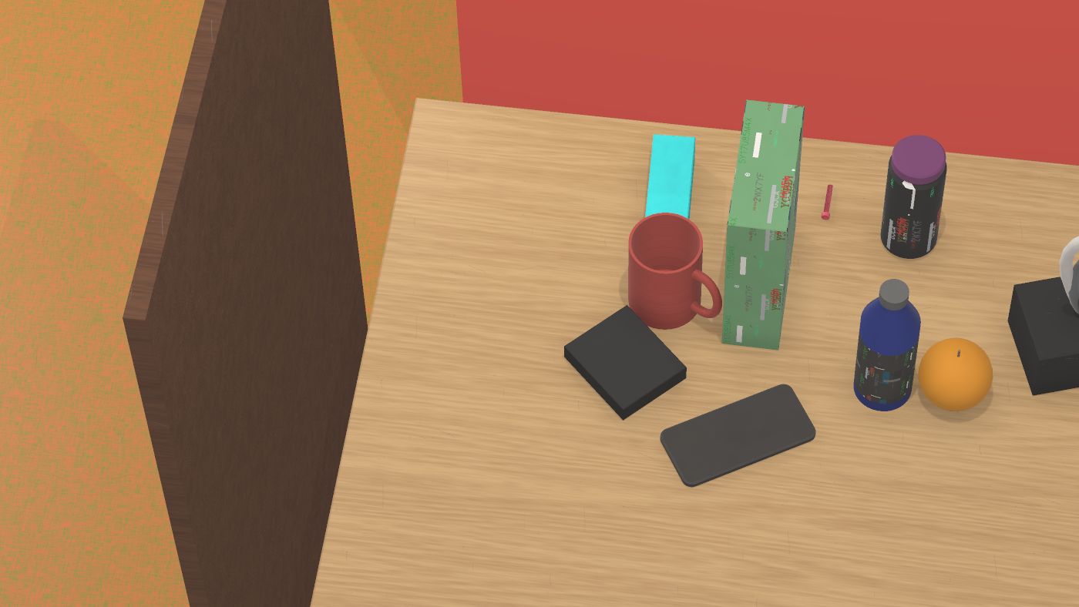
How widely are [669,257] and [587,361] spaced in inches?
6.19

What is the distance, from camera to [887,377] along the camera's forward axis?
335.6cm

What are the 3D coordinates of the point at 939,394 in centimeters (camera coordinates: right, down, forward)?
(41.6, 9.5, 336.7)

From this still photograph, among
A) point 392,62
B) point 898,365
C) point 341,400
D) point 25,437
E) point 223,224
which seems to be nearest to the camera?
point 223,224

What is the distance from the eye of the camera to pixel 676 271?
11.115 ft

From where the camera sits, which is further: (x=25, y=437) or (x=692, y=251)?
(x=25, y=437)

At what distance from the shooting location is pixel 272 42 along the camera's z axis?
3.253 metres

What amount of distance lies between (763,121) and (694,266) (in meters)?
0.171

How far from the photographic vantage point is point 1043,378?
3391mm

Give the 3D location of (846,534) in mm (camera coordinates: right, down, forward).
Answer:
(316, 237, 3330)

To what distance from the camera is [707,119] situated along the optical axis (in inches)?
161.67

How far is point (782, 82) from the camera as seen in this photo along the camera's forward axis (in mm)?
4022

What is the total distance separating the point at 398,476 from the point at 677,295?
1.155ft

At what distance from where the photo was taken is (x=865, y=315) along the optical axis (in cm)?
331.9

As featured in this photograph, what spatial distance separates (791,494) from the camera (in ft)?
11.018

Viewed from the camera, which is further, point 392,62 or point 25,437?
point 392,62

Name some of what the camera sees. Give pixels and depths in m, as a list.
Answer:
- jar (913, 196): 3.417 m

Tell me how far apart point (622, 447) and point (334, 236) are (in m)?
0.539
